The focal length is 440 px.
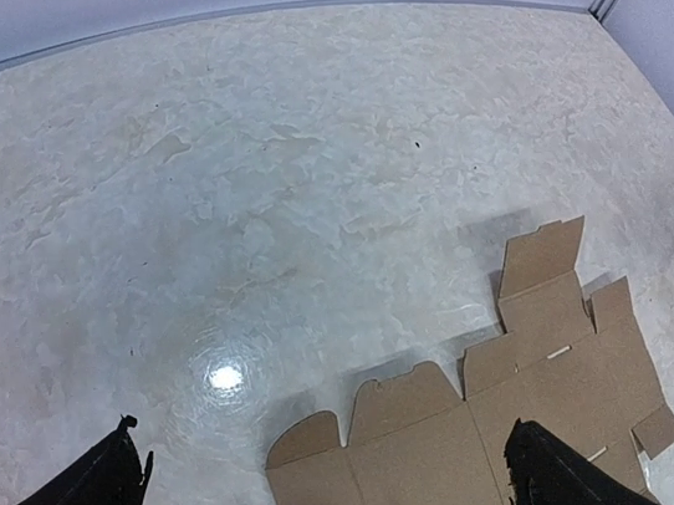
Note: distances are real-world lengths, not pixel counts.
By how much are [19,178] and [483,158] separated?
18.52 inches

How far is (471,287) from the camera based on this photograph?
0.372 metres

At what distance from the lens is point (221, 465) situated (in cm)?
28.0

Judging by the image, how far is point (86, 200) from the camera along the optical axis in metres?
0.345

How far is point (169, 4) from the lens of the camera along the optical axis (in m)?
0.463

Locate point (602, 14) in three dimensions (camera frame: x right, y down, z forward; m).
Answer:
(0.557, -0.484, 0.700)

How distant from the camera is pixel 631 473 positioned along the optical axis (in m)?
0.315

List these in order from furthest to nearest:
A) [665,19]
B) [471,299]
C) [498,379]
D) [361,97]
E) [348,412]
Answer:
1. [665,19]
2. [361,97]
3. [471,299]
4. [498,379]
5. [348,412]

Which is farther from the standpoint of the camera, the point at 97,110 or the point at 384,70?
the point at 384,70

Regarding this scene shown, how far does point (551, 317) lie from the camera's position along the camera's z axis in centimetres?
36.9

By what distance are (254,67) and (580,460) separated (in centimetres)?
46.1

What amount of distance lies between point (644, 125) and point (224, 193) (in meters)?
0.609

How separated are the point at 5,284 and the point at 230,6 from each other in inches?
16.86

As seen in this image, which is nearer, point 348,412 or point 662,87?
point 348,412

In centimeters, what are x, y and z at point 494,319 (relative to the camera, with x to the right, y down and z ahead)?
(13.7, 5.8, 36.3)

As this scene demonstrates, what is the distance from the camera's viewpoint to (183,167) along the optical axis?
375 millimetres

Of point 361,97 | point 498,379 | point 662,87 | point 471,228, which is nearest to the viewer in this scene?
point 498,379

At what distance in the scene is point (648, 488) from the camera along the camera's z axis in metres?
0.311

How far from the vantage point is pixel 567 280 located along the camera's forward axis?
0.384 meters

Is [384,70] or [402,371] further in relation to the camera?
[384,70]

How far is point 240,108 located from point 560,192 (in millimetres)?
351

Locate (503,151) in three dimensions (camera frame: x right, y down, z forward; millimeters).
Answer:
(182, -109, 448)

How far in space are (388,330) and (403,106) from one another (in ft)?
0.799
